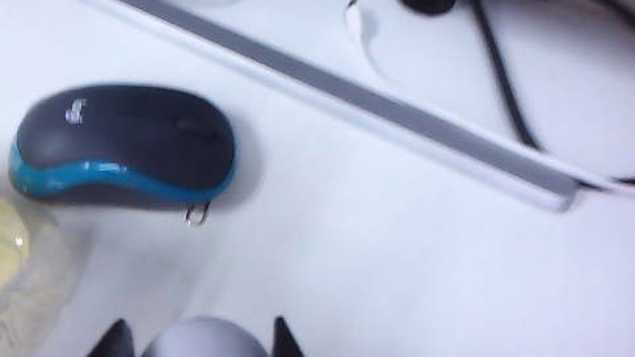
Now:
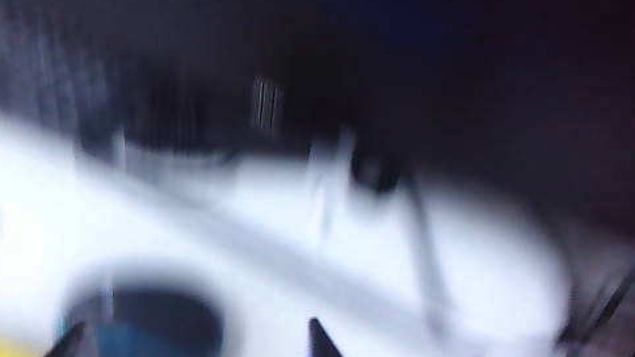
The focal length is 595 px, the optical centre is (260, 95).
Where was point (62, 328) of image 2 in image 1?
[16, 155]
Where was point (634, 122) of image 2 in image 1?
out of view
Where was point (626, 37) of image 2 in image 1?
out of view
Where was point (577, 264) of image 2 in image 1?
out of view
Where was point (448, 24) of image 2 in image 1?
out of view
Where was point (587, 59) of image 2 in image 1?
out of view
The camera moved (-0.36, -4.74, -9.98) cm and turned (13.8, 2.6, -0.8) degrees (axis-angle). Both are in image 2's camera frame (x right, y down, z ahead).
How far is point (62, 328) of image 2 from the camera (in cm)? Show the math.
Same point in image 1: (16, 155)
Lens distortion: small
Without the rotation = (16, 155) rotated by (-13.8, -2.6, 0.8) degrees = (-33, 305)
Disparity in x = -33 - 62 = -95 px
Pixels from centre = -33 - 260 = -293 px
Depth = (focal length · move right - pixels from centre · move ahead) / disparity = (595 · (-0.36) - (-293) · (-9.98)) / (-95) = (-214.2 - 2924.14) / (-95) = -3138.34 / (-95) = 33.0 cm
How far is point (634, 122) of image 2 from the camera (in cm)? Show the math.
Same point in image 1: out of view, so can't triangulate
Depth by eye ≈ 29.5 cm
